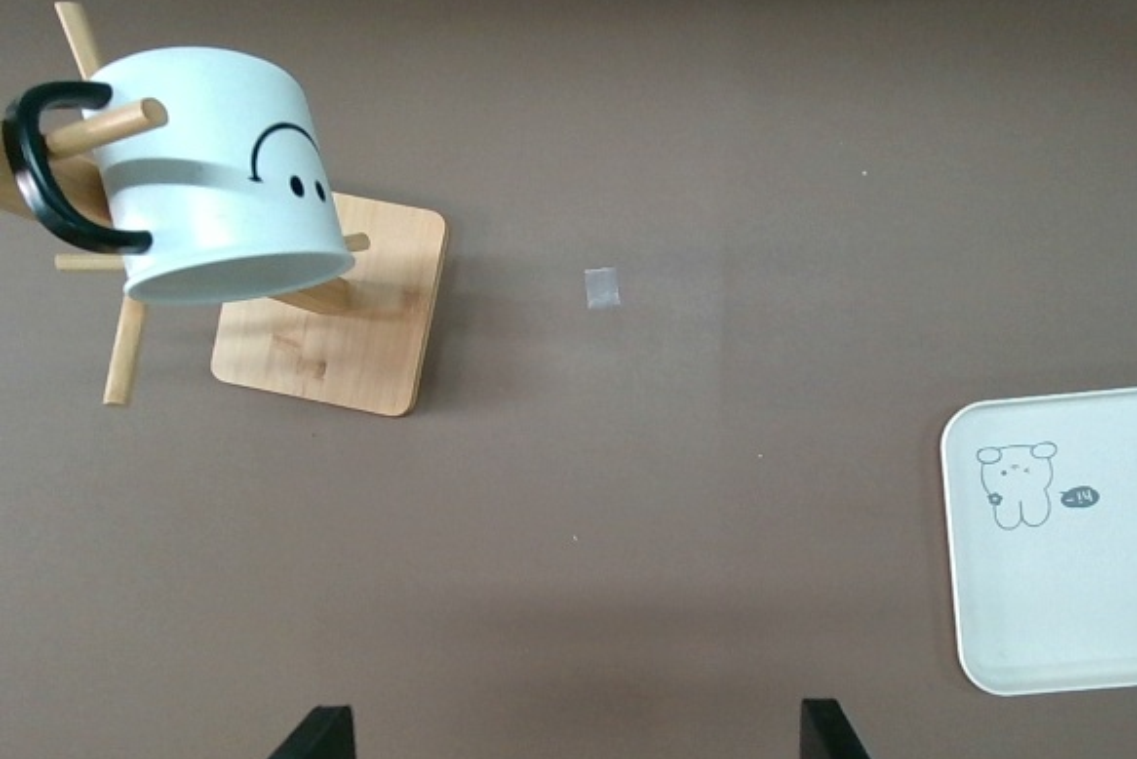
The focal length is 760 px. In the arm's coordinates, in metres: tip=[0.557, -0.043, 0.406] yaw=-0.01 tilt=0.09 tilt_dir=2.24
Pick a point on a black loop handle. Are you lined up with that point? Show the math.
Black loop handle: at (49, 205)
Spot straight below the gripper: (648, 504)
Gap right in the picture ~ -0.195 m
Gap up in the picture ~ 0.143 m
Picture right, in the arm's axes = (cos(yaw), sin(yaw)) = (cos(-0.01), sin(-0.01)) = (1.000, -0.010)
Picture up, in the arm's axes = (-sin(yaw), cos(yaw)) = (0.010, 1.000)
Move = gap right * picture right + gap up * picture up = -0.195 * (1.000, -0.010) + 0.143 * (0.010, 1.000) = (-0.194, 0.145) m
Target = tip + move = (0.557, -0.043) + (-0.194, 0.145) = (0.363, 0.102) m
Length of the move = sqrt((-0.194)**2 + 0.145**2) = 0.242 m
Lined up (within 0.02 m)? 0.242 >= 0.02, so no
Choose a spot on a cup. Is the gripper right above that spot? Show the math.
Cup: at (223, 211)
Spot straight below the gripper: (648, 504)
Gap right in the picture ~ -0.158 m
Gap up in the picture ~ 0.150 m
Picture right, in the arm's axes = (cos(yaw), sin(yaw)) = (cos(-0.01), sin(-0.01)) = (1.000, -0.010)
Picture up, in the arm's axes = (-sin(yaw), cos(yaw)) = (0.010, 1.000)
Move = gap right * picture right + gap up * picture up = -0.158 * (1.000, -0.010) + 0.150 * (0.010, 1.000) = (-0.157, 0.152) m
Target = tip + move = (0.557, -0.043) + (-0.157, 0.152) = (0.400, 0.109) m
Length of the move = sqrt((-0.157)**2 + 0.152**2) = 0.219 m
Lined up (within 0.02 m)? 0.219 >= 0.02, so no
